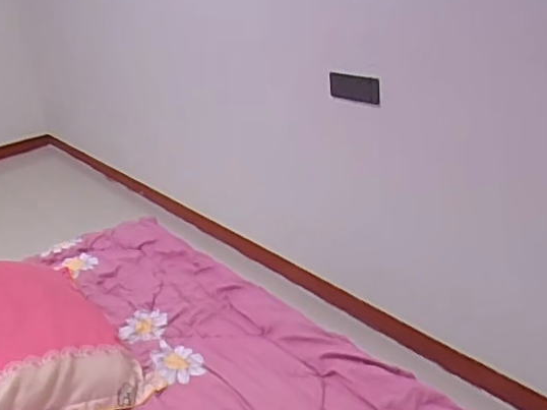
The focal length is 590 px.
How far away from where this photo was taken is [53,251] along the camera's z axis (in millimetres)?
1657

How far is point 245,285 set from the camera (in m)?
1.404

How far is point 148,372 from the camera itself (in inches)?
46.92

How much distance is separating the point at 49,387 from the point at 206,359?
320mm

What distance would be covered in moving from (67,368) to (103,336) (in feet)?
0.728

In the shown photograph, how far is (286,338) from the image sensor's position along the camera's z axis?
123.2 cm

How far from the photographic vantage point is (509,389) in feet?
5.272

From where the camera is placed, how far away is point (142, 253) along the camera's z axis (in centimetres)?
162.0

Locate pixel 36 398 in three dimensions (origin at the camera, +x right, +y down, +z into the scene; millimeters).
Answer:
(-427, 349, 1026)

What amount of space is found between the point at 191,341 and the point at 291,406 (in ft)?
0.963

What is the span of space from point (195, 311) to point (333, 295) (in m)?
0.877

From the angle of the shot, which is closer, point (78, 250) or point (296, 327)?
point (296, 327)

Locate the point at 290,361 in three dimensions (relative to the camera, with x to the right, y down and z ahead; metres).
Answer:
(0.032, 0.314, 1.179)

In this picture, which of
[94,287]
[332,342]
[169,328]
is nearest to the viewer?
[332,342]

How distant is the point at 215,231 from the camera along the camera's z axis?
2593 millimetres

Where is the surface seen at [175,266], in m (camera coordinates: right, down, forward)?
(-0.261, 0.163, 1.538)

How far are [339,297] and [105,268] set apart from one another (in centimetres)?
89.9

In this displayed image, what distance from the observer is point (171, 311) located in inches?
54.29

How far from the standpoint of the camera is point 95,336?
4.242ft

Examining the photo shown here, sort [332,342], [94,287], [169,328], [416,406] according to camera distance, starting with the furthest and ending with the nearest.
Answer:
[94,287] → [169,328] → [332,342] → [416,406]

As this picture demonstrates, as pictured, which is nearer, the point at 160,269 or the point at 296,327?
the point at 296,327

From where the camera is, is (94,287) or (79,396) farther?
(94,287)

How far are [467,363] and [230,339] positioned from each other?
774 mm
